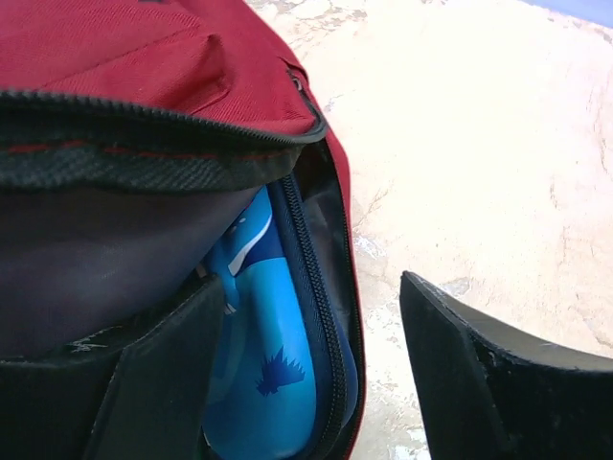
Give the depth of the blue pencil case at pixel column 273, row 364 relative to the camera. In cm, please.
around 12.4 cm
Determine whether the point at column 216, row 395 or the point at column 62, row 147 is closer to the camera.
the point at column 62, row 147
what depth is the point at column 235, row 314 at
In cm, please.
around 13.3 cm
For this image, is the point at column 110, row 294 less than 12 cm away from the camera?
yes
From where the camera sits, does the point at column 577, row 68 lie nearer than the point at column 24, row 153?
no
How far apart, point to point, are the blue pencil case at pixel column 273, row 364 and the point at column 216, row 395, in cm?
around 2.9 cm
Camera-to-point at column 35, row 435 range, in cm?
around 5.5 cm
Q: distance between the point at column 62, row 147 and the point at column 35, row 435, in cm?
around 4.6 cm
